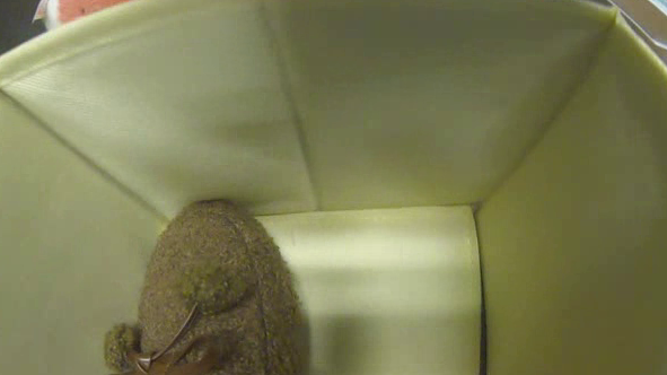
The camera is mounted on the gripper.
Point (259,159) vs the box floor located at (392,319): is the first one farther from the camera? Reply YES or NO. NO
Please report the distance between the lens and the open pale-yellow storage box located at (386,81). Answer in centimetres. ~11.5cm
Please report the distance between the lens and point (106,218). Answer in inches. ~5.7in
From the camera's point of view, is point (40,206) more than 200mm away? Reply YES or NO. NO
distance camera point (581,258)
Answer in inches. ~4.2in
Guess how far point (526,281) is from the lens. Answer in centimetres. ~14.6cm
